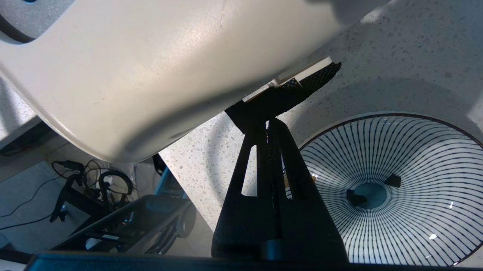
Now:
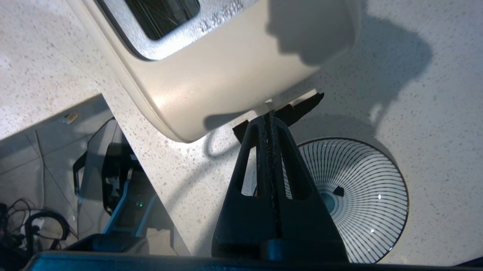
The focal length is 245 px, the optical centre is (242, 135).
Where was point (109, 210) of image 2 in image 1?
[160, 172]
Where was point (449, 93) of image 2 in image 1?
out of view
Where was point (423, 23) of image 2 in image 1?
out of view
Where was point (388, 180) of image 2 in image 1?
[473, 170]
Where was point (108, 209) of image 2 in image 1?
[159, 171]
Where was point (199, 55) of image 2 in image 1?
[94, 20]
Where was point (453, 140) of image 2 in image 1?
out of view
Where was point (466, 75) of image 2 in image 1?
out of view
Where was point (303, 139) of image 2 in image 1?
[344, 115]
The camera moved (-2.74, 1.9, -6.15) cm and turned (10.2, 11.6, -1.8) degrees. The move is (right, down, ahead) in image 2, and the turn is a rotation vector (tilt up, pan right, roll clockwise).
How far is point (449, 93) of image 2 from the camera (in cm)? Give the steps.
Match in image 1: out of view, so can't triangulate
Estimated depth ~ 28.2 cm
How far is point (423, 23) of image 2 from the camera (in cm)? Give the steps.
Match in image 1: out of view, so can't triangulate
Estimated depth ~ 26.6 cm
